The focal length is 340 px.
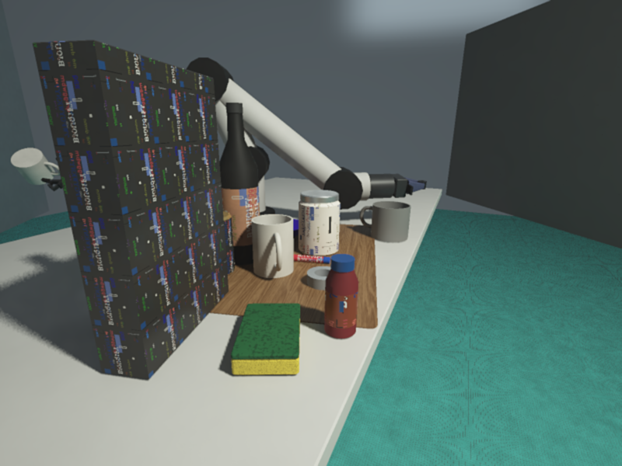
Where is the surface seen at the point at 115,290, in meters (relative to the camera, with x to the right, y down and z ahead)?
(-0.192, 0.056, 0.331)

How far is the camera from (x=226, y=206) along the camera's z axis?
0.633m

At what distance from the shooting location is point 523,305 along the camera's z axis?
2.183 m

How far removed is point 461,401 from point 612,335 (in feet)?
3.752

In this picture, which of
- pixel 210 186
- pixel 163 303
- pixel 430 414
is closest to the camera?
pixel 163 303

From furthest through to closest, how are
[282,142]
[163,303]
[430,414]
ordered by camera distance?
[430,414], [282,142], [163,303]

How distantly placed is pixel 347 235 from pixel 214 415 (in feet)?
1.928

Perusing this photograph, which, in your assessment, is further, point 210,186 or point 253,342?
point 210,186

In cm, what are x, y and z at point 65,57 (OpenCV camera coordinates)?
(-19.8, -14.2, 27.2)

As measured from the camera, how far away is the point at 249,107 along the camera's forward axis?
2.763ft

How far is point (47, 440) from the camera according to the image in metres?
0.290

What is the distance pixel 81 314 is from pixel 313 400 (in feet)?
1.213

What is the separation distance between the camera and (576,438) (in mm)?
1241

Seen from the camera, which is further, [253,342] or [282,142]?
[282,142]

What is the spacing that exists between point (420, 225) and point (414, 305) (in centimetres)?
136.3

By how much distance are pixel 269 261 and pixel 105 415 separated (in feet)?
1.074

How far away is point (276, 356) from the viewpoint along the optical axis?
0.358 meters

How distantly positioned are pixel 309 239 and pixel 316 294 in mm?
173

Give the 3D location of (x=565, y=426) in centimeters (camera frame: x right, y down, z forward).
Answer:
(97.5, 74.3, 129.0)

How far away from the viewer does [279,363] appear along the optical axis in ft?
1.186

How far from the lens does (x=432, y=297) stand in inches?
90.01

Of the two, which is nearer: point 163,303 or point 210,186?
point 163,303

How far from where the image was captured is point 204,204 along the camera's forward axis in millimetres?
454
